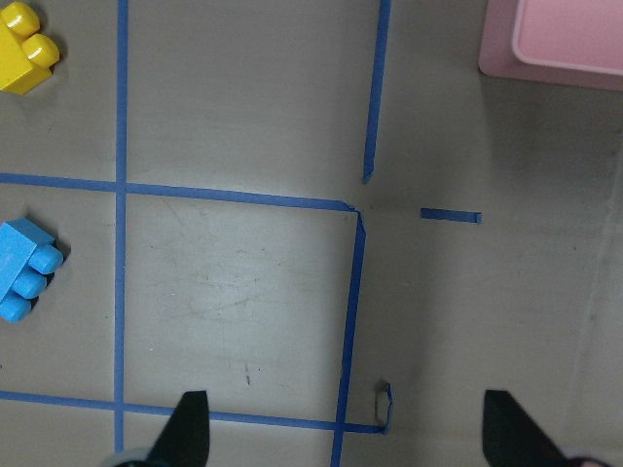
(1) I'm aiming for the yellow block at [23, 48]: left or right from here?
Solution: left
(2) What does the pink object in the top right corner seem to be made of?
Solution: It seems to be made of plastic.
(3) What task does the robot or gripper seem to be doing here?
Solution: It seems to be picking up or sorting toy blocks on a taped surface.
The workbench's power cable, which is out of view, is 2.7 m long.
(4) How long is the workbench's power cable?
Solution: 2.7 m
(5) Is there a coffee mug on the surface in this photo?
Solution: No, there isn't.
